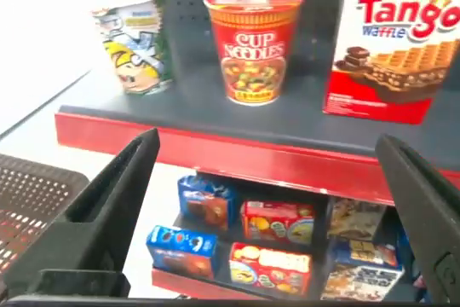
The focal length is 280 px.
- Looking at a transparency of this image from its reverse side, is the red shelf lip to the right or left?
- Left.
- Taking x as the pixel column, increasing rightward, which object would argmin over x return: the red shelf lip or the red noodle cup?
- The red noodle cup.
- In image coordinates where y increases downward, which object has the bigger y value: the red noodle cup or the red shelf lip?
- The red shelf lip.
- Counting pixel rows from the top of the image, which of the red noodle cup or the red shelf lip has the lower row index?
- The red noodle cup.
